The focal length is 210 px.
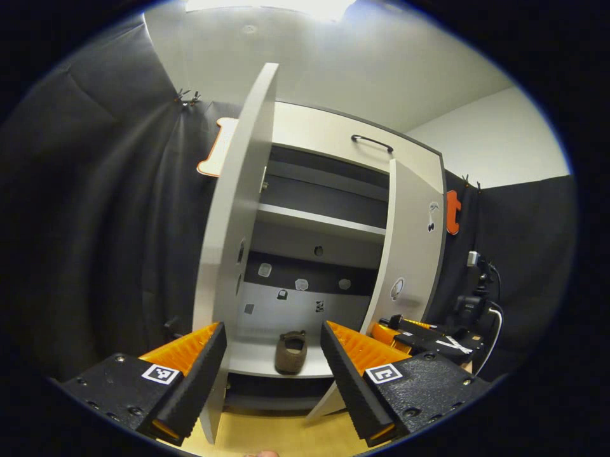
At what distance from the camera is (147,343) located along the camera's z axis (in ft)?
1.627

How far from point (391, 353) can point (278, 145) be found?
1.512 ft

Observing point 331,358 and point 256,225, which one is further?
point 256,225

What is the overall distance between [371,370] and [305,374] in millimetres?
504

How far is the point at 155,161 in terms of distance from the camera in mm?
590

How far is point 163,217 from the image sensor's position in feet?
2.040

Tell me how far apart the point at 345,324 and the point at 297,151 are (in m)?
0.704

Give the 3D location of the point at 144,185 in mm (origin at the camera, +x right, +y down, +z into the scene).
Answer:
(-576, -189, 555)

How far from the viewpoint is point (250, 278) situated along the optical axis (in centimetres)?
64.0

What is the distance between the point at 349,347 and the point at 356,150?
478 mm

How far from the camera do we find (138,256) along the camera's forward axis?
545 mm

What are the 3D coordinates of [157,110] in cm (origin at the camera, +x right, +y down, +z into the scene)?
(-54.4, -53.9, 50.0)

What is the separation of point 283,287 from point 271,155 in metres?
0.476

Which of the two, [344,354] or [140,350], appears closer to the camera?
[344,354]

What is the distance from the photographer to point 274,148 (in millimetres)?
441

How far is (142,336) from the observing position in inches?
19.27

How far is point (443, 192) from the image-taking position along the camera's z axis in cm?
51.2

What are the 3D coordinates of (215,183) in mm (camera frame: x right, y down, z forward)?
(-330, -193, 685)

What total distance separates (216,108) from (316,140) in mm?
633

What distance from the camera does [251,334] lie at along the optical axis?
0.597 m

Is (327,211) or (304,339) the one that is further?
(327,211)
